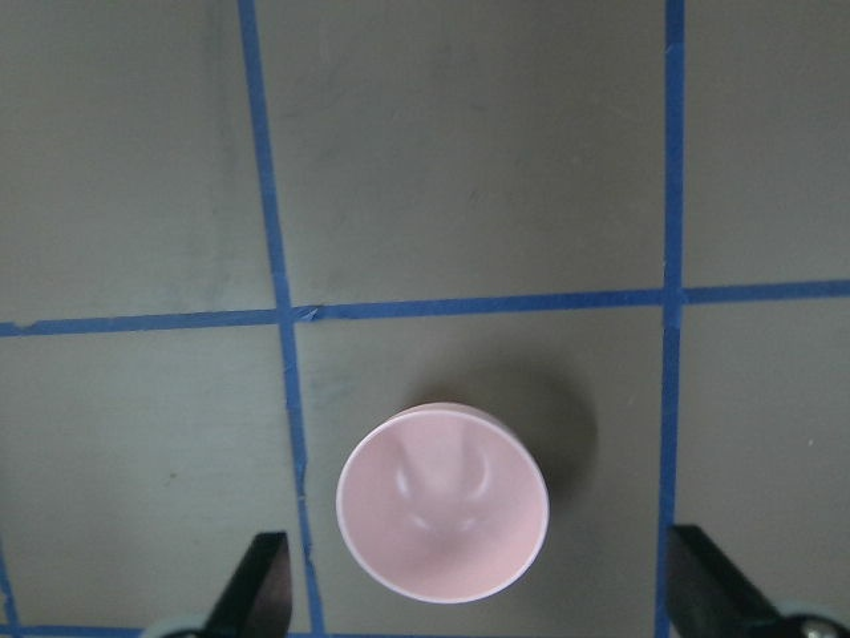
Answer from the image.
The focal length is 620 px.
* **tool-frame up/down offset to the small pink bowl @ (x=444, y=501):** down by 8 centimetres
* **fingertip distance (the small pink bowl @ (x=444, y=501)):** 25 centimetres
